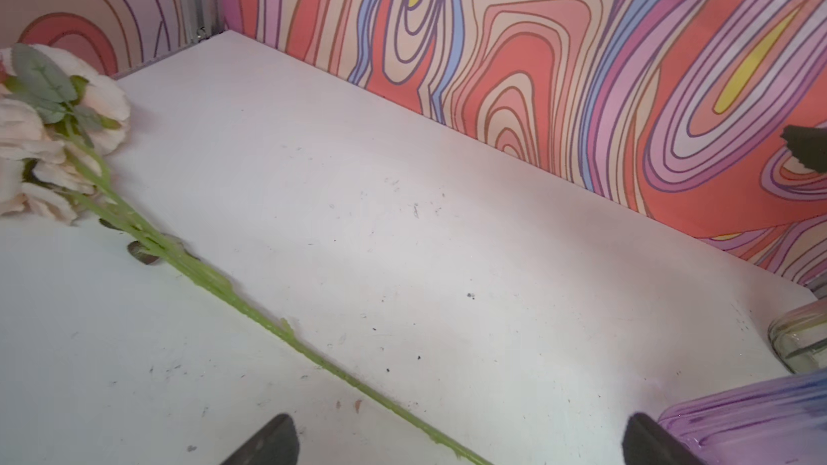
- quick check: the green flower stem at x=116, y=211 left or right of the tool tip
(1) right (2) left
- 2
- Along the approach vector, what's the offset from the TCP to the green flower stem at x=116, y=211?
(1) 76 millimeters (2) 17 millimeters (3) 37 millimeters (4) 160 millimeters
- 4
